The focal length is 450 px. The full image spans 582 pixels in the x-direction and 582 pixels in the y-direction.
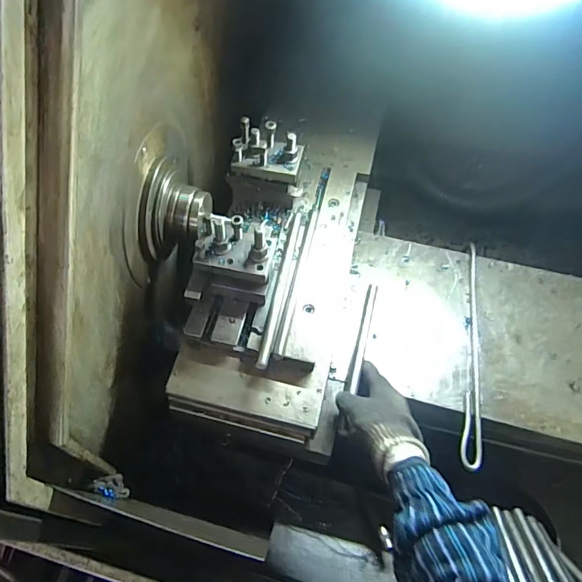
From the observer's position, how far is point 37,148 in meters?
0.36

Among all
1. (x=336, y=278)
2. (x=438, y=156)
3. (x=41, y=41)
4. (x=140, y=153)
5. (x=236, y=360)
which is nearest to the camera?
(x=41, y=41)

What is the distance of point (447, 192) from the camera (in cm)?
112.7

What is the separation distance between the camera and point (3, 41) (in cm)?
28.6

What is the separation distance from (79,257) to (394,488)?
1.364ft

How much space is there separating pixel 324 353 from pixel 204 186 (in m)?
0.41

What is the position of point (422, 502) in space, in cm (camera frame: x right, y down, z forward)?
(13.2, 21.5, 45.6)

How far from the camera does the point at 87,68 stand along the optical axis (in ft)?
1.34

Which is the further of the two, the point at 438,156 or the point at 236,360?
the point at 438,156

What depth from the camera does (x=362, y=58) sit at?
804 millimetres

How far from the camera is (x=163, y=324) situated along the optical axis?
0.74 metres

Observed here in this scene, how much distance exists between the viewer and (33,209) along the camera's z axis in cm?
36.6

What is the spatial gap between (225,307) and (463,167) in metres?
0.73

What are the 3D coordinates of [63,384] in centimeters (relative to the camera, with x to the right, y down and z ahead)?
(-22.2, 9.2, 41.0)

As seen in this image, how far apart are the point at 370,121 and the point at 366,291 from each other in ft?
1.03

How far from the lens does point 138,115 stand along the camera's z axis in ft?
1.73

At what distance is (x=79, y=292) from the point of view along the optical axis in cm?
46.2

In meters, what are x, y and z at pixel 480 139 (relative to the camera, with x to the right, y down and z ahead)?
(0.399, -0.318, 1.060)

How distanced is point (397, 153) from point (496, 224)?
28.3 cm

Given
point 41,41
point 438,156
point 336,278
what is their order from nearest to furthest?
point 41,41
point 336,278
point 438,156

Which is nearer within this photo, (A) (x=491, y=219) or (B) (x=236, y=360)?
(B) (x=236, y=360)

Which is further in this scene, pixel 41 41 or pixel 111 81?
pixel 111 81

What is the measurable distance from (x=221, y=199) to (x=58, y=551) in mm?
661
